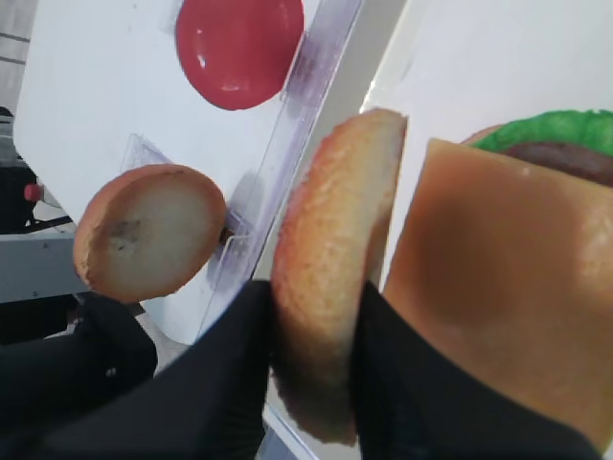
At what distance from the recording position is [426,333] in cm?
17.9

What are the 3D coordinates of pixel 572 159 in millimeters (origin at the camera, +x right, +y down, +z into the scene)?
(88, -19, 157)

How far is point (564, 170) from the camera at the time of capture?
156 mm

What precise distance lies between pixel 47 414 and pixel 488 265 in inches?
14.23

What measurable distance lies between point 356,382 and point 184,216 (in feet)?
0.70

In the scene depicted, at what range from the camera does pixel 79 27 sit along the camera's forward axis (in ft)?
1.55

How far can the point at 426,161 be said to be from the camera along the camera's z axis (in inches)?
7.16

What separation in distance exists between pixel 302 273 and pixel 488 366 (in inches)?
3.86

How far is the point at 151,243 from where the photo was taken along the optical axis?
28.7cm

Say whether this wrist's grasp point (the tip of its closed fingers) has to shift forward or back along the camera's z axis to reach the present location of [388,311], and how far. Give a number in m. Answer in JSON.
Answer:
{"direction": "back", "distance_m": 0.023}

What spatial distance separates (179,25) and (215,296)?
18.6cm

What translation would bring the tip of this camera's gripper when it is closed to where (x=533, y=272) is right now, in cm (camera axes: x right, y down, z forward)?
(7.4, -0.6, 3.1)

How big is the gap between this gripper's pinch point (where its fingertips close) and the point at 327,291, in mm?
26

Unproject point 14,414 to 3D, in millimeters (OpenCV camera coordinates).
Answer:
(-216, 146, 345)

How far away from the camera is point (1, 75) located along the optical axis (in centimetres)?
204.1

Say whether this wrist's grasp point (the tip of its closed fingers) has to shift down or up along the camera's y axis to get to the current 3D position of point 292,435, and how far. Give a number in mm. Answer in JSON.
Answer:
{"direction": "down", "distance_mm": 107}

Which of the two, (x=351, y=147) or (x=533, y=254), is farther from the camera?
(x=533, y=254)

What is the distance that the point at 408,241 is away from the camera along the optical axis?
184mm

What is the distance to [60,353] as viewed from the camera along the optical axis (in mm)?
394

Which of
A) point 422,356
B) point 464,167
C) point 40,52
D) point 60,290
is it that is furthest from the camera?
point 60,290

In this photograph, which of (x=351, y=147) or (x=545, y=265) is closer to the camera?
(x=351, y=147)

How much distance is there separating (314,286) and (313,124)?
0.17 m

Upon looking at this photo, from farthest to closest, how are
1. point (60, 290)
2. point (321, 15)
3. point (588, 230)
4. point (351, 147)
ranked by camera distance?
point (60, 290) > point (321, 15) > point (588, 230) > point (351, 147)

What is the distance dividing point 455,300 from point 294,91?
0.18 m

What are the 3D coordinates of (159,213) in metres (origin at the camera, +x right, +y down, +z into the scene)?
(-0.090, -0.001, 0.282)

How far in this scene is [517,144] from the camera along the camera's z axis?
0.17m

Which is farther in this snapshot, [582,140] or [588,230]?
[582,140]
